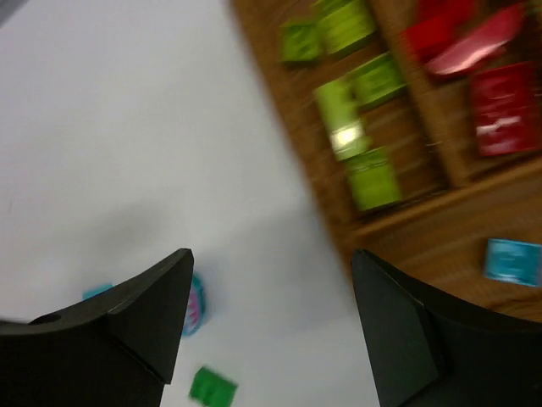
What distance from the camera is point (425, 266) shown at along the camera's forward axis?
0.29 meters

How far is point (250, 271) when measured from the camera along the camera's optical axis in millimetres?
356

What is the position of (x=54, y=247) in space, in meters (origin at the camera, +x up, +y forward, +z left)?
(-0.053, 0.446, 0.301)

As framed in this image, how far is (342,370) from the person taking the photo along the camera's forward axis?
0.34 meters

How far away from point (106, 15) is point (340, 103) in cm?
30.3

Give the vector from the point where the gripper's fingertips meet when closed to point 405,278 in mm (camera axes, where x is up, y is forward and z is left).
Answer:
(-1, -44, -43)

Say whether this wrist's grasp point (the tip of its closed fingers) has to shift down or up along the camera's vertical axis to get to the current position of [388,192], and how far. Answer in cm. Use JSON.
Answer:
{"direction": "up", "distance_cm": 3.4}

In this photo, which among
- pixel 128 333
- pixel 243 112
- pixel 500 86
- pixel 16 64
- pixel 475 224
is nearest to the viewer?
pixel 128 333

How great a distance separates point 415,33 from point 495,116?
88 millimetres

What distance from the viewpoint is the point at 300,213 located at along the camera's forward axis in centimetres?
33.2

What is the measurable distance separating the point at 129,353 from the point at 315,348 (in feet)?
0.95

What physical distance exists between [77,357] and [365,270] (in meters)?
0.10

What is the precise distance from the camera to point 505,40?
0.24m

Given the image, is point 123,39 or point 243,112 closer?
point 243,112

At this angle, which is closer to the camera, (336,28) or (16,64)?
(336,28)

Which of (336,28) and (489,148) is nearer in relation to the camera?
(489,148)

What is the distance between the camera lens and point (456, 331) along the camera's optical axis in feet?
0.21

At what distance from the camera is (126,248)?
0.41 metres

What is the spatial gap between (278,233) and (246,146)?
0.10 metres

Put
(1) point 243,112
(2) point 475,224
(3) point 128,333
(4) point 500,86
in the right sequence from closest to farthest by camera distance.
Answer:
(3) point 128,333, (4) point 500,86, (2) point 475,224, (1) point 243,112

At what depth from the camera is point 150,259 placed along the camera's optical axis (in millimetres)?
397

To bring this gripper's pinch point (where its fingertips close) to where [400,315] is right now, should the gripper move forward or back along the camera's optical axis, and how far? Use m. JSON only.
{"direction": "back", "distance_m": 0.056}

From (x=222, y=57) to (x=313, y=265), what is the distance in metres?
0.23

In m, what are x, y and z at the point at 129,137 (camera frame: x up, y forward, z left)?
(0.082, 0.388, 0.174)

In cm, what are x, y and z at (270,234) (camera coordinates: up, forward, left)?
(-2.8, 34.4, 0.7)

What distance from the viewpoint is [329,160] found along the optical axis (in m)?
0.29

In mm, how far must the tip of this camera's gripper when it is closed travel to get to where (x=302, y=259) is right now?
192
